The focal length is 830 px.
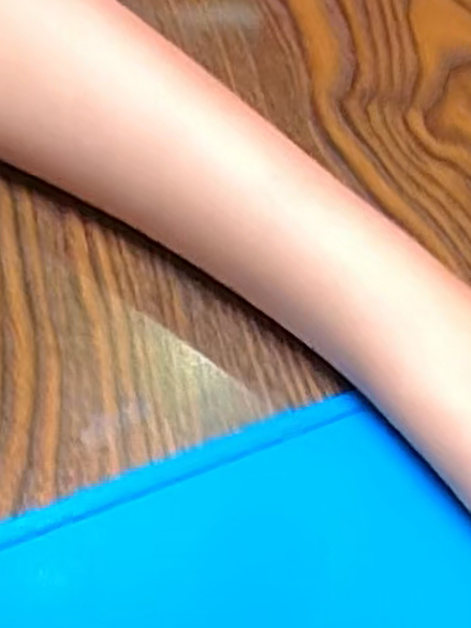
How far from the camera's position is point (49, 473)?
0.701 ft

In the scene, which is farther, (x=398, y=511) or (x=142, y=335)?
(x=142, y=335)

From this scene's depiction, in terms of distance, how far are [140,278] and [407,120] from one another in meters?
0.100

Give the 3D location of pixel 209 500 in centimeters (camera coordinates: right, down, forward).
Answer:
(-0.6, 4.6, 20.5)

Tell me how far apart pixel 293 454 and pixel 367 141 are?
0.113 metres

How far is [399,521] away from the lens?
0.196m

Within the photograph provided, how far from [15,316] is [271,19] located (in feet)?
0.470

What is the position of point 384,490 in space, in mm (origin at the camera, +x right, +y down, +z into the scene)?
(37, 44, 199)

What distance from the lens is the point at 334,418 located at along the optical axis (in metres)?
0.209

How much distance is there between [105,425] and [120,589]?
0.042 meters

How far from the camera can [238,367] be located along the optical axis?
225mm

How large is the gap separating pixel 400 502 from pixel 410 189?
102mm

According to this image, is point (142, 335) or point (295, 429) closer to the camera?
point (295, 429)

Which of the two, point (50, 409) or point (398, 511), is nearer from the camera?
point (398, 511)

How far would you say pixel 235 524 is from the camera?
0.203 m

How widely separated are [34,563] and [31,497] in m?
0.016

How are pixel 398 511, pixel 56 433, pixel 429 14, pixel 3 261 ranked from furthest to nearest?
1. pixel 429 14
2. pixel 3 261
3. pixel 56 433
4. pixel 398 511

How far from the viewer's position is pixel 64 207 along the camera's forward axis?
0.264 meters

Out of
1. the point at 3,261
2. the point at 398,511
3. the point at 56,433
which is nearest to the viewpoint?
the point at 398,511

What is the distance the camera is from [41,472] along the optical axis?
0.214 m

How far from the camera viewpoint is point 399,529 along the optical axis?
19.5cm

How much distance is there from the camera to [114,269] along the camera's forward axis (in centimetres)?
24.9

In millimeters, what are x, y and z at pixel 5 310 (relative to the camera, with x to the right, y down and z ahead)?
(-64, 0, 247)
